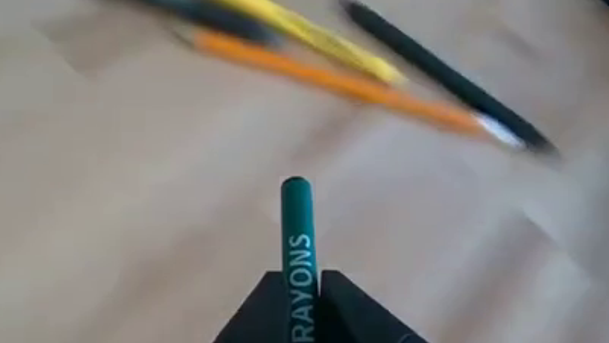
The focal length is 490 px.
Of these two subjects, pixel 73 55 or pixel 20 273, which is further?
pixel 73 55

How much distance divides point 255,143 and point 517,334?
14.5 cm

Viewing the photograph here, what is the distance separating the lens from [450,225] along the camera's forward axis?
24.1 centimetres

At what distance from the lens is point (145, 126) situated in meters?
0.205

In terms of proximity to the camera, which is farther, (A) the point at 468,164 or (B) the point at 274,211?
(A) the point at 468,164

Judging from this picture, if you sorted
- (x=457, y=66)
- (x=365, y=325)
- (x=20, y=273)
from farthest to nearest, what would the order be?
(x=457, y=66) > (x=20, y=273) > (x=365, y=325)

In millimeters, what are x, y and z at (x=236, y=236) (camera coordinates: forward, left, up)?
(197, 28, -26)

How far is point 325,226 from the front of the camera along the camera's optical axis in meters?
0.215

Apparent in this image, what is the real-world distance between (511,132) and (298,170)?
0.135 meters

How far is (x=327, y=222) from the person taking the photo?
0.216 m

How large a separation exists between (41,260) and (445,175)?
0.621 ft

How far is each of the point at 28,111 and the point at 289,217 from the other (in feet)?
0.446

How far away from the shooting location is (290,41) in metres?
0.257

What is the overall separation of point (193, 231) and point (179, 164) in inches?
1.19

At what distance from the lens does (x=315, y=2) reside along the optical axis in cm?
28.1

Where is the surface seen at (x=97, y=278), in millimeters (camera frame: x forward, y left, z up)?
(169, 75, -39)

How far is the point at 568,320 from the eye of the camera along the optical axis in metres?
0.240

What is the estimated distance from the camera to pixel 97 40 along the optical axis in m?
0.217

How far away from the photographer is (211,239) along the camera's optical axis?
0.192m

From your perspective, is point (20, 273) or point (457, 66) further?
point (457, 66)

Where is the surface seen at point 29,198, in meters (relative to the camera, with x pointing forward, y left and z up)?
(0.173, 0.102, -0.010)

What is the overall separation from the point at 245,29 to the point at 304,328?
0.188 meters

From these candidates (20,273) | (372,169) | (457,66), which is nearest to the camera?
(20,273)
